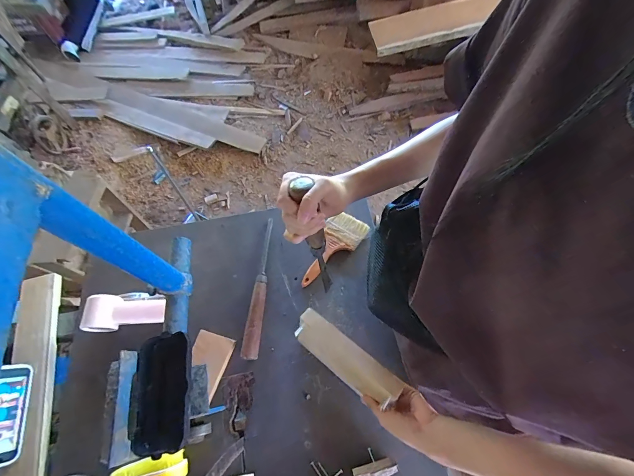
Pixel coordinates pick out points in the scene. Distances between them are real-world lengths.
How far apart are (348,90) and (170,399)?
2082 millimetres

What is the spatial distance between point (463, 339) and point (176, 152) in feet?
6.30

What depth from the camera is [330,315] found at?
0.60 metres

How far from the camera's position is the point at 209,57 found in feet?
7.10

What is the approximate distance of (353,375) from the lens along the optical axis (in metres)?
0.48

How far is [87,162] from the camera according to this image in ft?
5.91

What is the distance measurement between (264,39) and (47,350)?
2.37 metres

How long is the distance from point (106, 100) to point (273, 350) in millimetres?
2243

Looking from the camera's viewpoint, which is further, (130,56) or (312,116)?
(130,56)

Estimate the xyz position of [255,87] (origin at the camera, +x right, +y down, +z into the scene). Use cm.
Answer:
(-42.1, -103.7, 205.8)

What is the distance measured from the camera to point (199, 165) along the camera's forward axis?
1.80m

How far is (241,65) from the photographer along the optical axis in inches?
82.95

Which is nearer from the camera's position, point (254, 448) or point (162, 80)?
point (254, 448)

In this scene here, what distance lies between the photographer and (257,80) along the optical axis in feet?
6.83

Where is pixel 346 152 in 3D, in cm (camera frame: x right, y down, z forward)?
(17.4, -50.9, 177.5)

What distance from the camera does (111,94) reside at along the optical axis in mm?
2019

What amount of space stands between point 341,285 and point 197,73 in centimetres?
216.0

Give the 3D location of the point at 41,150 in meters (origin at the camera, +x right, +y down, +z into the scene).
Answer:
(-1.512, -0.480, 1.644)

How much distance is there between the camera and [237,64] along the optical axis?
82.57 inches

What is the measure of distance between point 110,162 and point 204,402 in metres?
1.94

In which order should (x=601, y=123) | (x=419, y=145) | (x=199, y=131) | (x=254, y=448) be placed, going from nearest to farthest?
(x=601, y=123) < (x=419, y=145) < (x=254, y=448) < (x=199, y=131)

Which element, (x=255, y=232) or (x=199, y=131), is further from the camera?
(x=199, y=131)

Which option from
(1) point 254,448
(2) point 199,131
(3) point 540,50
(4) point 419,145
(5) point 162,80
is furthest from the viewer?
(5) point 162,80
